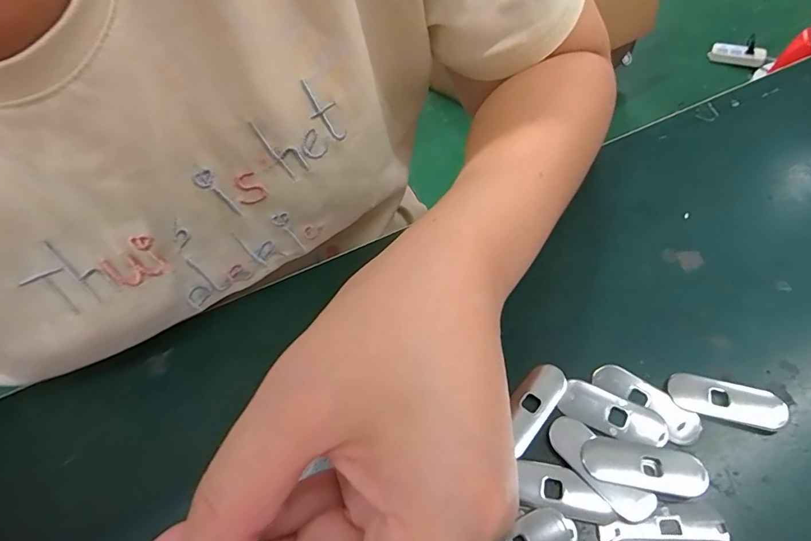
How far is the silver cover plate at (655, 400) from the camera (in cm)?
20.7
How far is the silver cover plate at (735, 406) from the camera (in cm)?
20.5
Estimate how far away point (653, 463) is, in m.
0.186
